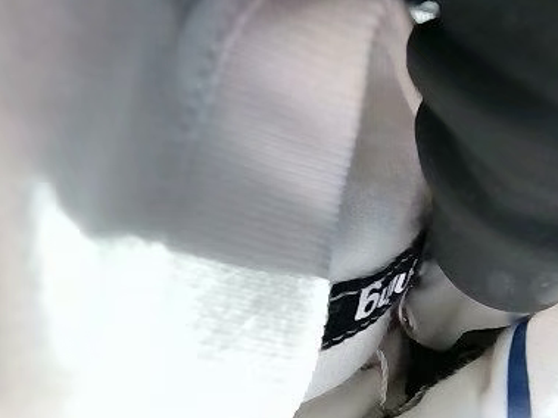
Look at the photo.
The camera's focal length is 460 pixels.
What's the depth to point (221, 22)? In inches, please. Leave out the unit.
2.7
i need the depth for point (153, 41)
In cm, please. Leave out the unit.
7.0
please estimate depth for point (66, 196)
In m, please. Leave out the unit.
0.068
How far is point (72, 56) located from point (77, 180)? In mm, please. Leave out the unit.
16
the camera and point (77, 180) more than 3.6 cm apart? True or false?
True
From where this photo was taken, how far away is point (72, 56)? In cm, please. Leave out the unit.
7.1
